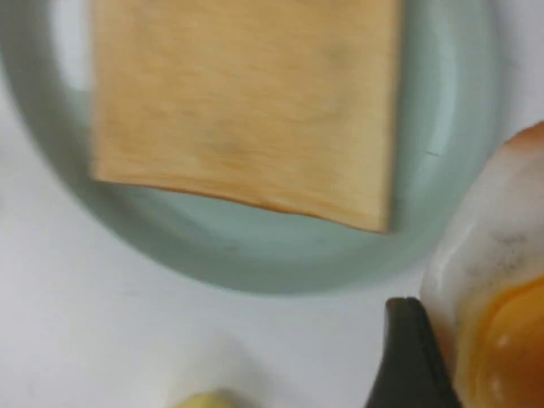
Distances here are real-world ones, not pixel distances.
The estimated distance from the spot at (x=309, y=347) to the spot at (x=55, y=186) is 14 centimeters.
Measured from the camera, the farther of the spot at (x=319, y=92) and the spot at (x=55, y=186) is the spot at (x=55, y=186).
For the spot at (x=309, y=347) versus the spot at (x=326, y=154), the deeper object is the spot at (x=309, y=347).
